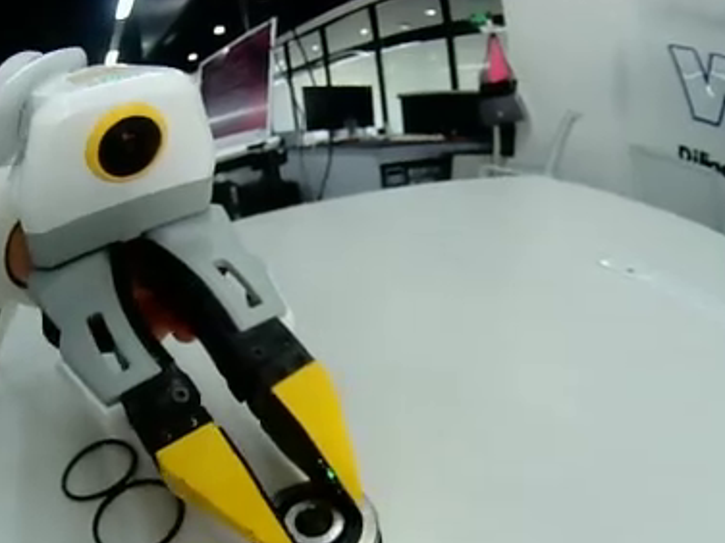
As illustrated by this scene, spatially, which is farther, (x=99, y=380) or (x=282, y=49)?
(x=282, y=49)

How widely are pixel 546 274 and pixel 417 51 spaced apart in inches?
146.56

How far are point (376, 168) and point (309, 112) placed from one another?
848mm

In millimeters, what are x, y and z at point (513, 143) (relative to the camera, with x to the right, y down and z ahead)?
(918, -809, 2287)

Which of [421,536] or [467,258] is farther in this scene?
[467,258]

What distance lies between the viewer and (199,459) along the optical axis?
0.099m

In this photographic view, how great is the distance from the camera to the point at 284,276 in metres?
0.369

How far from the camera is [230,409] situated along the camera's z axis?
0.194m

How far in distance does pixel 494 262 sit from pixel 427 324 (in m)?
0.150

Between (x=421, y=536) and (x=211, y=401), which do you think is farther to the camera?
(x=211, y=401)

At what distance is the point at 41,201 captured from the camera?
93 millimetres

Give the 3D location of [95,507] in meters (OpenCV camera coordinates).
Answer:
(-0.116, 0.099, 0.127)

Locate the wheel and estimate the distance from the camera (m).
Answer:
(321,532), 0.106 m

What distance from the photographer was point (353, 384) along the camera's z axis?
21.2 centimetres

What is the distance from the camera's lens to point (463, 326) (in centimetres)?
26.8

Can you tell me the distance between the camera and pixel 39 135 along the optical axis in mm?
85

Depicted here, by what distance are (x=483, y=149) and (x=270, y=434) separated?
2.484m

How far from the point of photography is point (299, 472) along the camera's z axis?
154 millimetres
